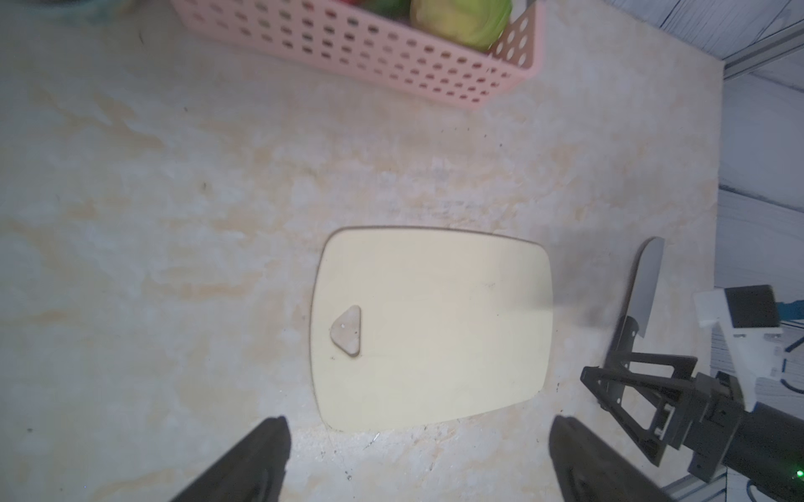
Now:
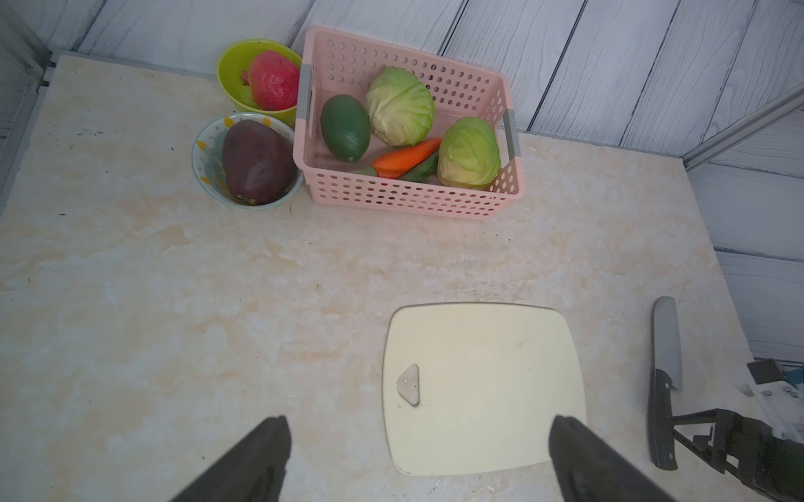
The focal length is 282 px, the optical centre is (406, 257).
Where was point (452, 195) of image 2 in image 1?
[430, 54]
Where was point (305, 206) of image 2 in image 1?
[170, 35]
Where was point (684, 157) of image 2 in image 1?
[726, 60]
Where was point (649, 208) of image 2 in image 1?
[671, 125]
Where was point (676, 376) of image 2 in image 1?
[644, 323]
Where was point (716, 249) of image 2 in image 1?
[720, 186]
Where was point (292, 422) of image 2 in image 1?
[177, 379]
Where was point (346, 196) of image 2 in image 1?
[243, 25]
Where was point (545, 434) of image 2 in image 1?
[501, 380]
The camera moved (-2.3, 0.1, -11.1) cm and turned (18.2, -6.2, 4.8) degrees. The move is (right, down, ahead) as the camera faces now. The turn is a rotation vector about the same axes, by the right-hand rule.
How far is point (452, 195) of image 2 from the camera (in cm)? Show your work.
In image 1: (430, 54)
Lens distortion: small, but non-square pixels can throw off triangulation
Estimated depth ≈ 37.2 cm
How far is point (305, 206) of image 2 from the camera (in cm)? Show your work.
In image 1: (170, 35)
Lens distortion: small, but non-square pixels can throw off triangulation
Estimated depth ≈ 37.9 cm
